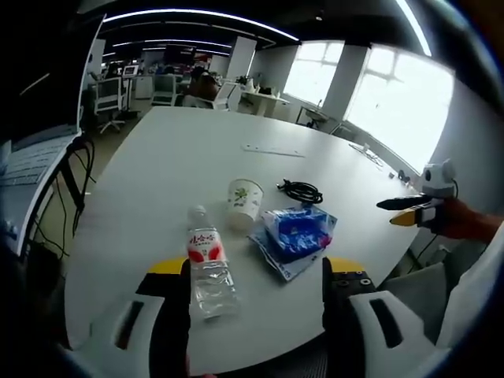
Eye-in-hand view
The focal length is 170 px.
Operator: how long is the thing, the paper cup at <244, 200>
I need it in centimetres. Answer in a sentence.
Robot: The object referred to as the paper cup at <244, 200> is roughly 9.9 centimetres long.
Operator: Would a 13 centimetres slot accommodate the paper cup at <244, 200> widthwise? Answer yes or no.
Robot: Yes.
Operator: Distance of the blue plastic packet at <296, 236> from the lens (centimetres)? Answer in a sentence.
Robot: From the lens, the blue plastic packet at <296, 236> is about 29.3 centimetres away.
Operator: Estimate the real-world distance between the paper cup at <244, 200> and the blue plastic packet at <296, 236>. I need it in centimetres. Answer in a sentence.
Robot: Between the paper cup at <244, 200> and the blue plastic packet at <296, 236>, the distance is 11.7 centimetres.
